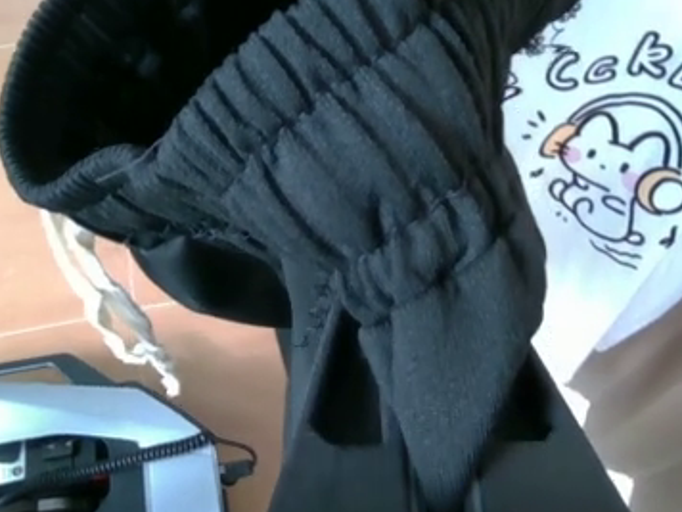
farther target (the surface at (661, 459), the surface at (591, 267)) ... surface at (661, 459)
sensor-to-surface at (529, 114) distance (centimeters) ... 58.8
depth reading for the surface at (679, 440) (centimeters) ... 90.8
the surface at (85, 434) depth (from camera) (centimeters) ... 92.5
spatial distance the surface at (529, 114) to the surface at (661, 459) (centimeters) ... 70.5
